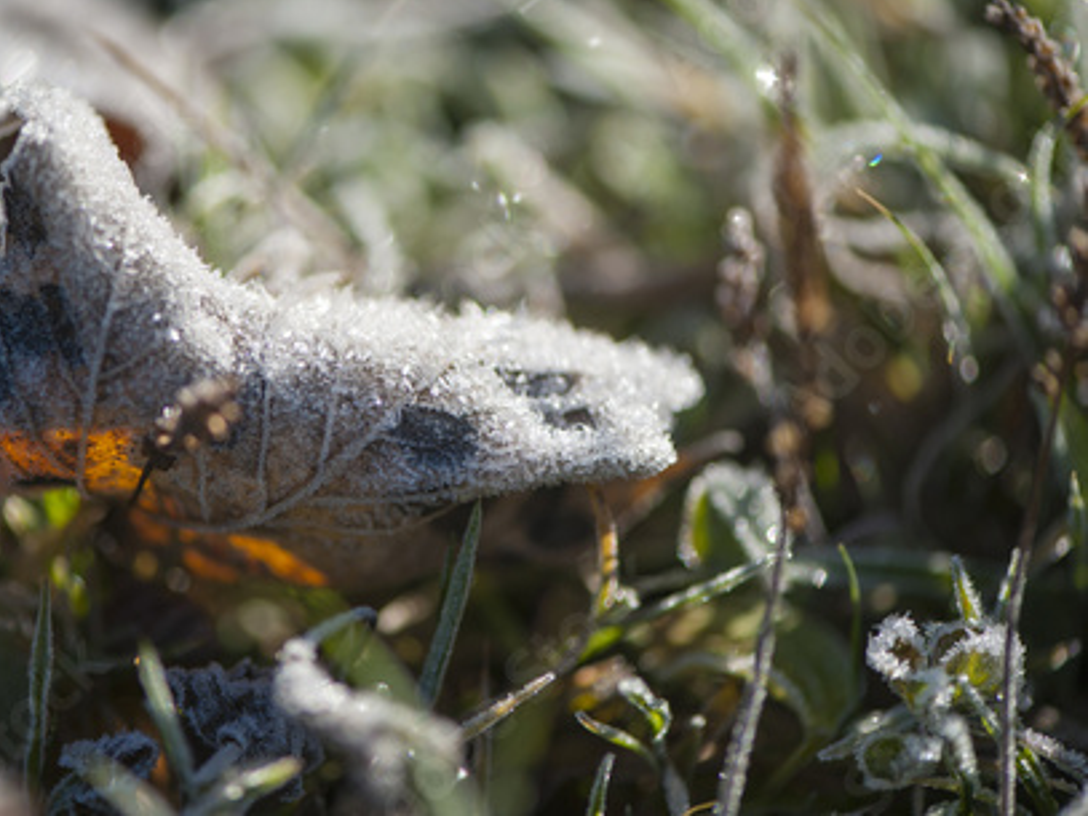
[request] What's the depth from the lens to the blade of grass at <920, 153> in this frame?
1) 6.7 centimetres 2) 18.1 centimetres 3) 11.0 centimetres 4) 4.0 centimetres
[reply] 2
